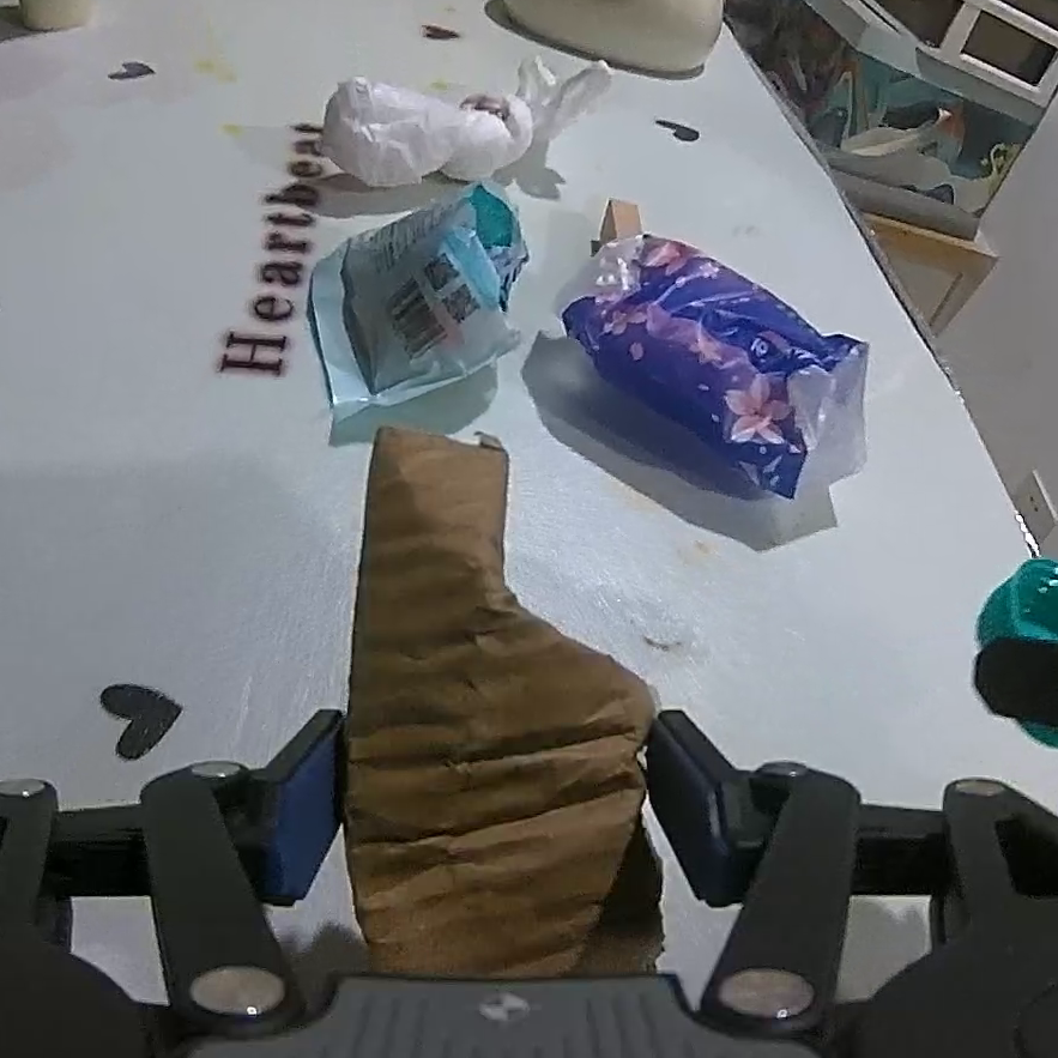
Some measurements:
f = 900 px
Pushing the brown paper bag near (493, 798) to the white plastic bag near (386, 132) moves it, in depth from the camera, farther
From the camera's view, relative to the purple floral packet near (666, 321), the white plastic bag near (386, 132) is on the left.
If the purple floral packet near (666, 321) were picked up and set down at the brown paper bag near (493, 798), it would have traveled across the image to the left.
the brown paper bag near (493, 798) is the destination; in depth from the camera, the purple floral packet near (666, 321) goes closer
In this shot, the vertical image direction of the brown paper bag near (493, 798) with respect to the purple floral packet near (666, 321) is down.
Sliding the brown paper bag near (493, 798) over to the white plastic bag near (386, 132) would move it in the image in this vertical direction: up.
